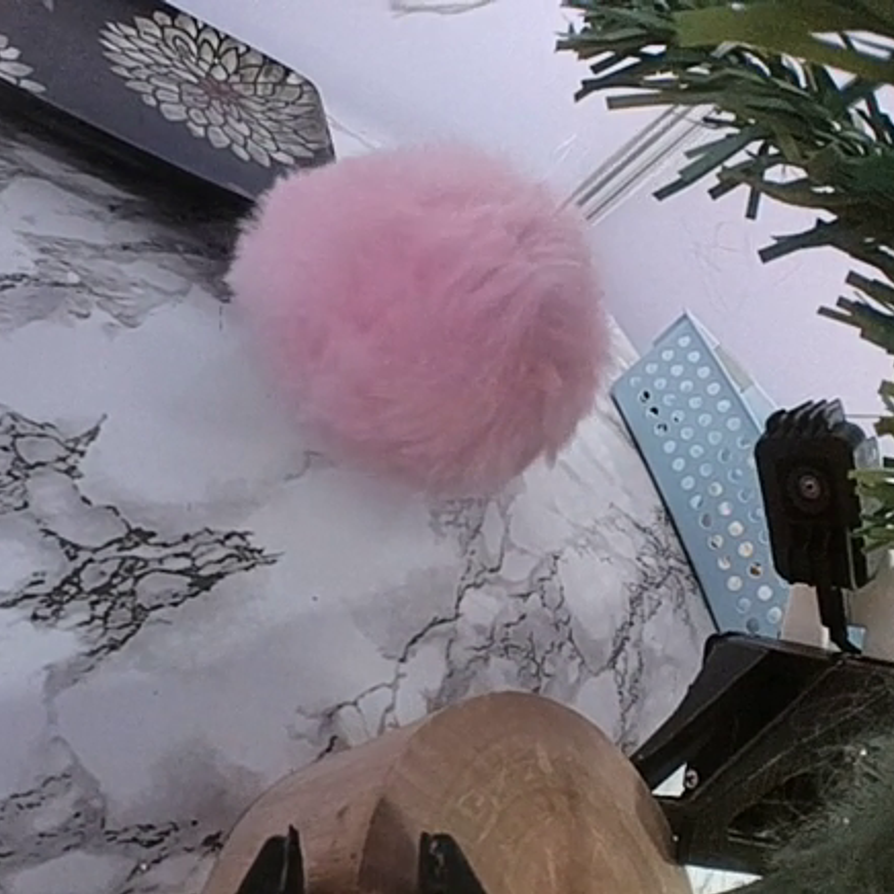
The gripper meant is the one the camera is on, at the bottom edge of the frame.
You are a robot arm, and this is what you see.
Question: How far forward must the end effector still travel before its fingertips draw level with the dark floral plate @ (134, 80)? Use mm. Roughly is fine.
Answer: 259 millimetres

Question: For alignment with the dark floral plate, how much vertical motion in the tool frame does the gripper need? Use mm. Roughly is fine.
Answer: up by 153 millimetres

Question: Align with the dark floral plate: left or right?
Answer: left

